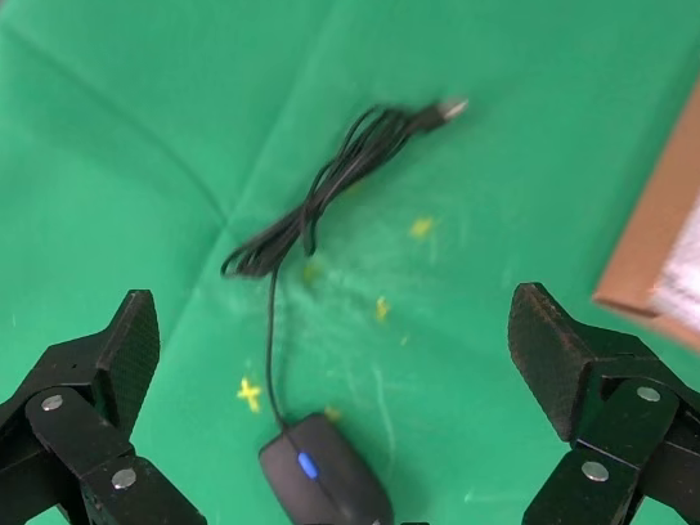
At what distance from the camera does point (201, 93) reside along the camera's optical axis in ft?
0.983

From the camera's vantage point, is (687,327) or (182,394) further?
(687,327)

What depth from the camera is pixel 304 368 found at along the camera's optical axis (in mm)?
343

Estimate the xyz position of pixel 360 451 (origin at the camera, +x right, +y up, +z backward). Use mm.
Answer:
(6, -122, -363)

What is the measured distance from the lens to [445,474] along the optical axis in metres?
0.385

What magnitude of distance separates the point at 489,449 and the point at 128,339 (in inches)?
12.93

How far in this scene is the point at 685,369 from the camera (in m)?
0.427

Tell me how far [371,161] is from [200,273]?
4.56 inches

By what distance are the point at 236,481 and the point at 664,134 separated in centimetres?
36.0

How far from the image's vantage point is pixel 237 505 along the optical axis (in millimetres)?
343

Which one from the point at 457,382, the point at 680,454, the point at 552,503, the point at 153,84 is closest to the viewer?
the point at 552,503

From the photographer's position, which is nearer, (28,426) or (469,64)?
(28,426)

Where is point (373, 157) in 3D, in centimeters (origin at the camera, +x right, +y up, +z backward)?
(1.2, 5.8, -31.8)

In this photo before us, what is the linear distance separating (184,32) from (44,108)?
8.3 cm

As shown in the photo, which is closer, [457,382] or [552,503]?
[552,503]

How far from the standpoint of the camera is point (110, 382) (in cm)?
10.7

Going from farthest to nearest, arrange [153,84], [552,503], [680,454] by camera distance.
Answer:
[153,84] → [680,454] → [552,503]

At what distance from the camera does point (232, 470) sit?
339 mm

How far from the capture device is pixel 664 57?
38.4 cm

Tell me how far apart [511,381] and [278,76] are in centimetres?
24.9

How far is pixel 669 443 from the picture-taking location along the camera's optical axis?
101 millimetres

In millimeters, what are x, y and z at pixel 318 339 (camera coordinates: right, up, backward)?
(-20, -47, -342)

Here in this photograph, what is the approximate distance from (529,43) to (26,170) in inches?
11.76
